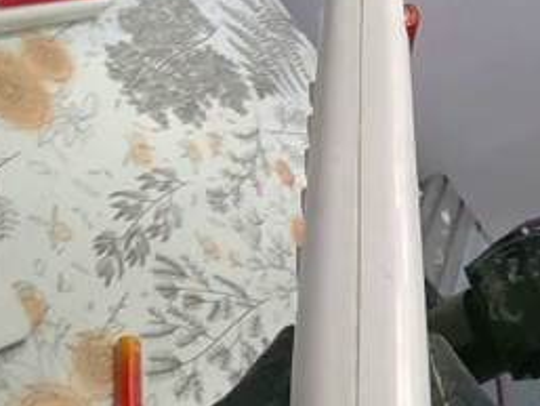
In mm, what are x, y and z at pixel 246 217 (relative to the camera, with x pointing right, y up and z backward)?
(-13, -9, -506)

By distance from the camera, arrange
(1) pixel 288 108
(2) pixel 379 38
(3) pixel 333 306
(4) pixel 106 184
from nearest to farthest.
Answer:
(3) pixel 333 306 < (2) pixel 379 38 < (4) pixel 106 184 < (1) pixel 288 108

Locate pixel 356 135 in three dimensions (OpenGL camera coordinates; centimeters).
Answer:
(1.3, 1.0, -12.3)

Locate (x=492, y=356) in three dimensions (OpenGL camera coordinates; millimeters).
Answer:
(142, -97, -508)

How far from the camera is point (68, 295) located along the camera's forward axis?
364 mm

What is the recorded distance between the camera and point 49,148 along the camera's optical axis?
1.332ft

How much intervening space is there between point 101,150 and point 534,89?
455 mm

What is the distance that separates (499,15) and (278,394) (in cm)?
67.7

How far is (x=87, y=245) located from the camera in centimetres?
39.0

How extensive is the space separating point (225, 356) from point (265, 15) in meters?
0.358

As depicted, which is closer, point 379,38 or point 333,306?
point 333,306

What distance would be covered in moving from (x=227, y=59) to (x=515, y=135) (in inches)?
12.23

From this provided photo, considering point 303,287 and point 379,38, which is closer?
point 303,287

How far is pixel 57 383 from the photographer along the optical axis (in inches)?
13.17

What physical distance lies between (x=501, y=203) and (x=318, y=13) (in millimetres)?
254

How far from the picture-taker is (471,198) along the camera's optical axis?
805mm

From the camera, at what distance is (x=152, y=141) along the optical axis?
47.4 cm

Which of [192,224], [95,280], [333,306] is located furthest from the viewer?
[192,224]

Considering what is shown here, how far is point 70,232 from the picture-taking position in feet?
1.267

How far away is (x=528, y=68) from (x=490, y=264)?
0.302 m

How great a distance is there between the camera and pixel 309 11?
778mm

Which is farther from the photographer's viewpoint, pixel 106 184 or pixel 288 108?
pixel 288 108

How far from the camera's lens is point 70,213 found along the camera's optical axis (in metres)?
0.393
